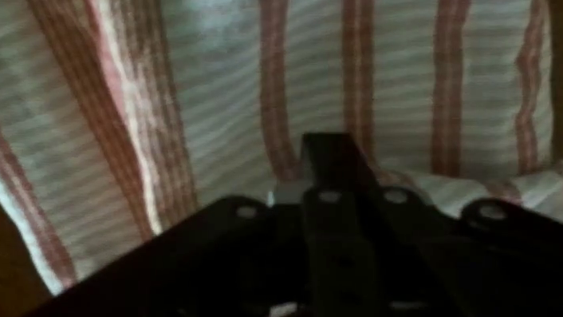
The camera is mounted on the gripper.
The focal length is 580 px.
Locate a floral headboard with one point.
I don't see a floral headboard.
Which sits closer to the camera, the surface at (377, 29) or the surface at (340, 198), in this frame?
The surface at (340, 198)
